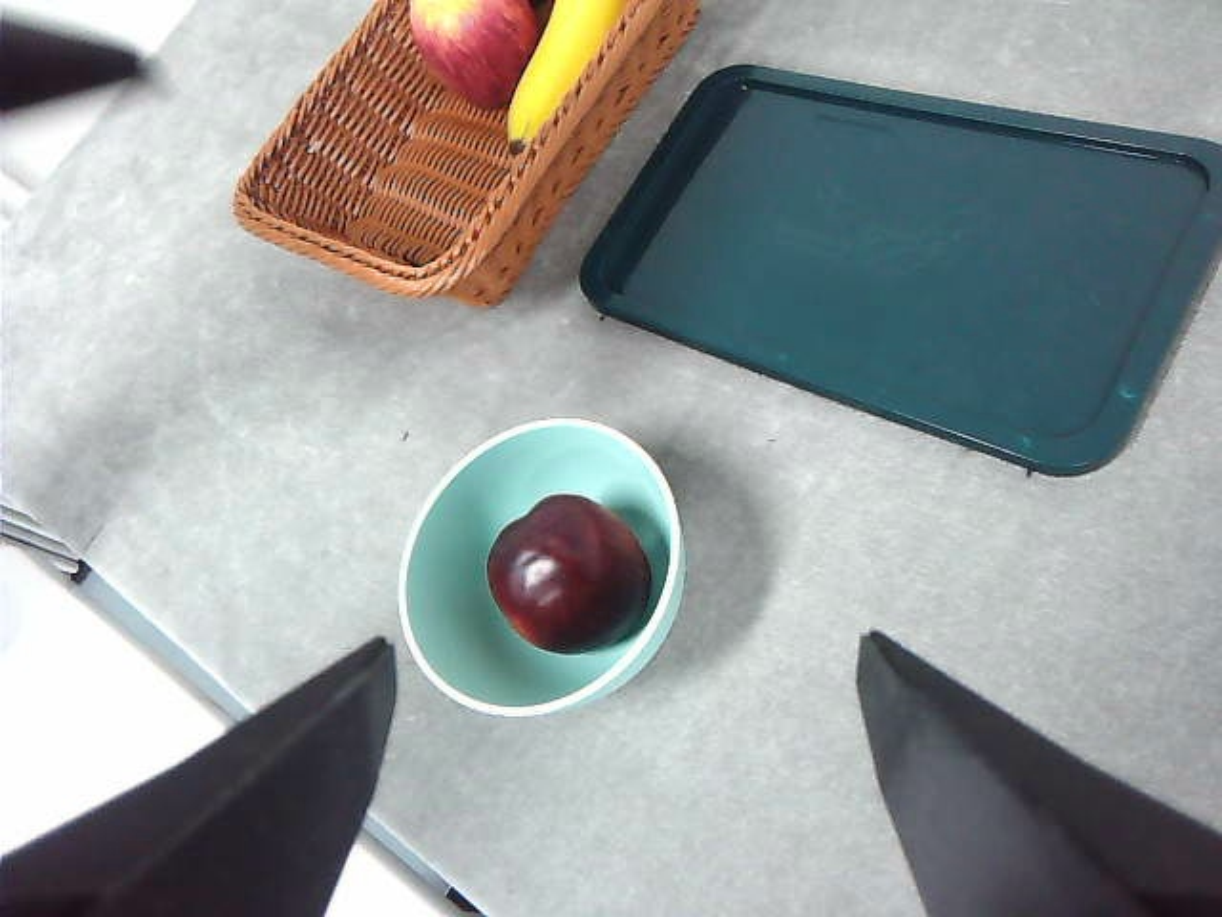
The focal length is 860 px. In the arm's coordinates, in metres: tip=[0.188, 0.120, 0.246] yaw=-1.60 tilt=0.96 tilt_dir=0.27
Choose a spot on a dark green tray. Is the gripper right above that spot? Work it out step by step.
Dark green tray: pixel (917, 251)
Going straight down, the gripper lands at: (868, 840)
Error right in the picture ≈ 0.056 m
Error up in the picture ≈ 0.242 m
Picture right, in the arm's axes = (cos(yaw), sin(yaw)) = (cos(-1.60), sin(-1.60)) = (-0.029, -1.000)
Picture up, in the arm's axes = (-sin(yaw), cos(yaw)) = (1.000, -0.029)
Move = error right * picture right + error up * picture up = 0.056 * (-0.029, -1.000) + 0.242 * (1.000, -0.029) = (0.240, -0.063) m
New position = tip + move = (0.188, 0.120) + (0.240, -0.063) = (0.428, 0.057) m
Length of the move = sqrt(0.240^2 + (-0.063)^2) = 0.248 m
Lined up (within 0.02 m)? 0.248 >= 0.02, so no
